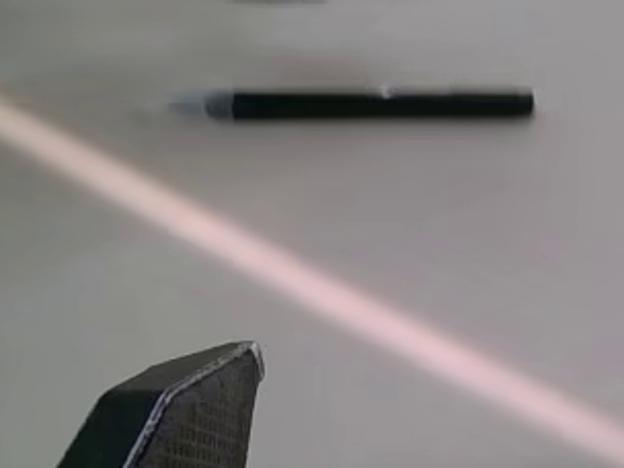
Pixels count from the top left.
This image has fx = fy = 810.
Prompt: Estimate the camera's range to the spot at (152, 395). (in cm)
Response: 7.8 cm or so.

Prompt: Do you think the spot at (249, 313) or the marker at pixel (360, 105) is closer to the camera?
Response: It's the spot at (249, 313).

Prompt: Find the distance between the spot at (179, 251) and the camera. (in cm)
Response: 28.0 cm from the camera.

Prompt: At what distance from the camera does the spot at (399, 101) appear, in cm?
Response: Depth: 31.8 cm.

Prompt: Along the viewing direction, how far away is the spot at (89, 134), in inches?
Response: It's about 12.7 in away.

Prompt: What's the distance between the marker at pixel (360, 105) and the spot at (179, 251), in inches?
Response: approx 3.6 in

